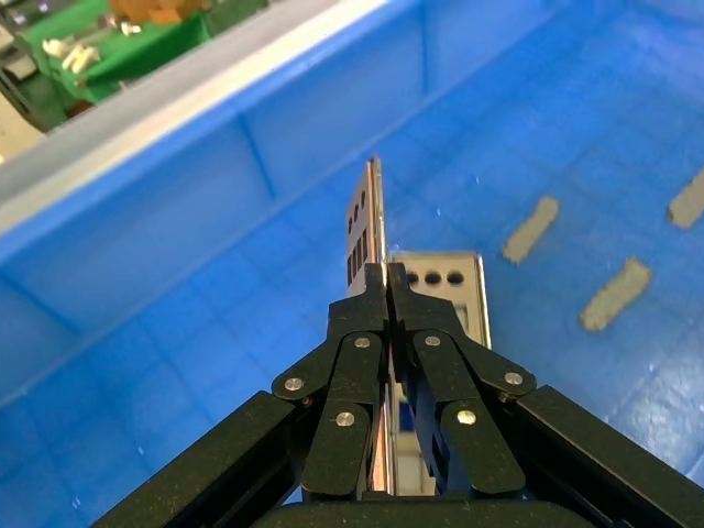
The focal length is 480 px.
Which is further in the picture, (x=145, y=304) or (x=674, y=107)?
(x=674, y=107)

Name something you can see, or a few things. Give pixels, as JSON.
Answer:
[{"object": "plate", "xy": [369, 226]}]

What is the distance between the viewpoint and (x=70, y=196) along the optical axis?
198 mm

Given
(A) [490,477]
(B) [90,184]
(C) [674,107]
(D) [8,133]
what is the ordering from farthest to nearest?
(D) [8,133]
(C) [674,107]
(B) [90,184]
(A) [490,477]

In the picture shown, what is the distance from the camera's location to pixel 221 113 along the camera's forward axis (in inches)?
8.54

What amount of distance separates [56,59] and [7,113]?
29.5 centimetres

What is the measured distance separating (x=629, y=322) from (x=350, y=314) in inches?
5.90

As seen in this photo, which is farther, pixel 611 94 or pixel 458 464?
pixel 611 94

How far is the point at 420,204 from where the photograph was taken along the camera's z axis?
0.26 metres

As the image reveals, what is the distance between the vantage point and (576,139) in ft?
0.91

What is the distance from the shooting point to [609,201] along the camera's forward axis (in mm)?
251

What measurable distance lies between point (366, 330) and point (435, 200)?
153mm

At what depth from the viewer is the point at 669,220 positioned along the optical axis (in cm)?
24.1

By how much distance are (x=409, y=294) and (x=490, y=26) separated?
0.23m

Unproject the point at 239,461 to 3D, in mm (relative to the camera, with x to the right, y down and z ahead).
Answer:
(-20, 35, 83)

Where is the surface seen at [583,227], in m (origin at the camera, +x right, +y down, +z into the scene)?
(0.119, -0.019, 0.244)

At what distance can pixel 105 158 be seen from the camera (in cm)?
29.0

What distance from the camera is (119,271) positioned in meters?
0.23
